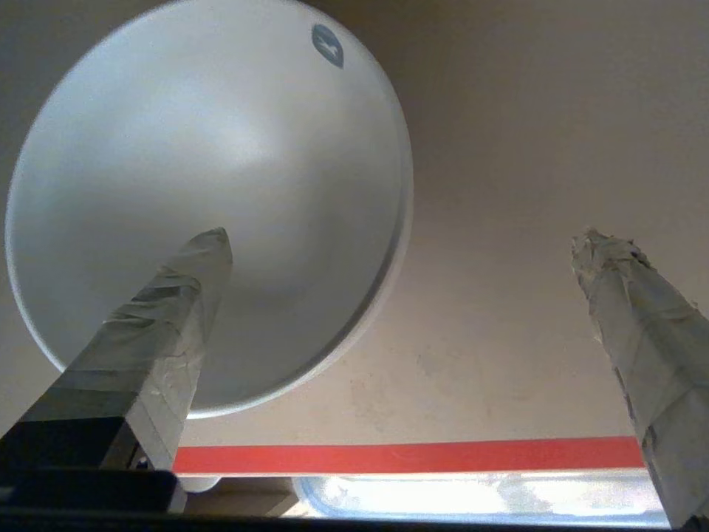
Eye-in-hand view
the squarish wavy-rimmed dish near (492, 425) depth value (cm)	no squarish wavy-rimmed dish in this image
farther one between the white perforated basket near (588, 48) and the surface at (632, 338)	not found
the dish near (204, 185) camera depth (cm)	17
